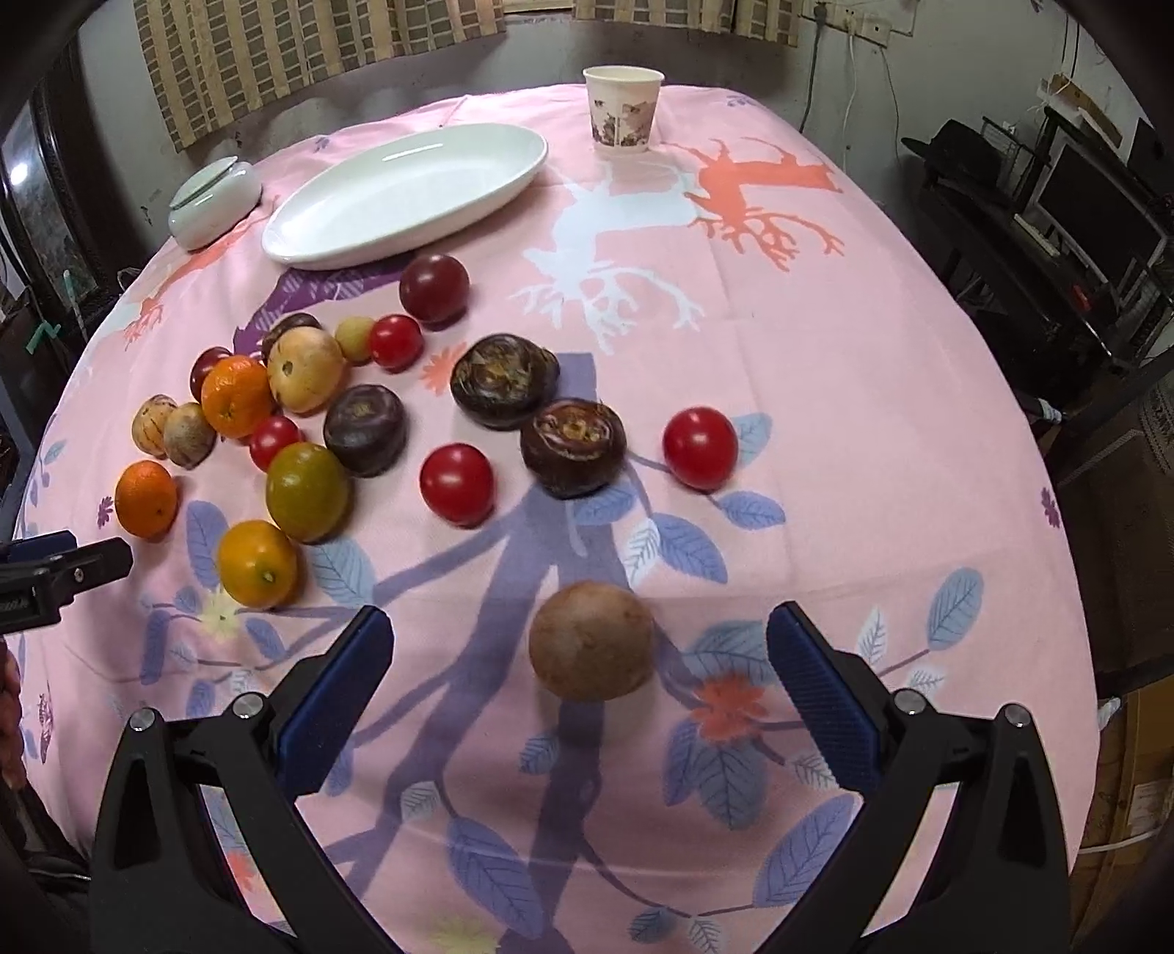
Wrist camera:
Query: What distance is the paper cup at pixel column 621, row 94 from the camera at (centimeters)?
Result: About 28.0 centimeters from the camera.
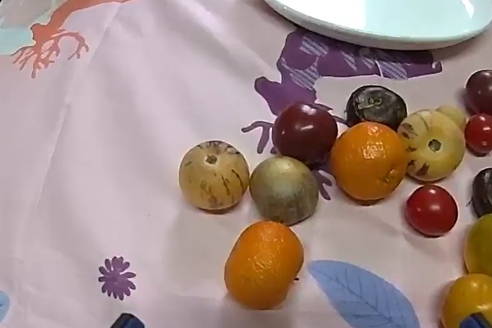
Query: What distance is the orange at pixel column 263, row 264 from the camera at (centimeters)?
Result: About 18.3 centimeters from the camera.
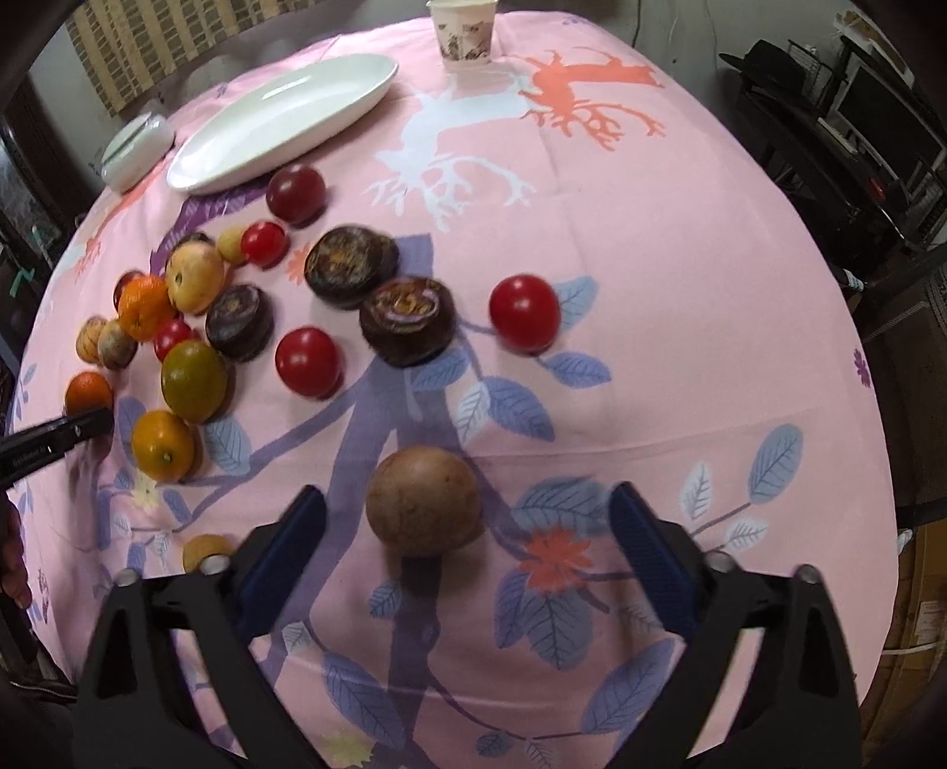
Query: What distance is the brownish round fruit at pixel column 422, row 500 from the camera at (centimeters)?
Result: About 11.2 centimeters from the camera.
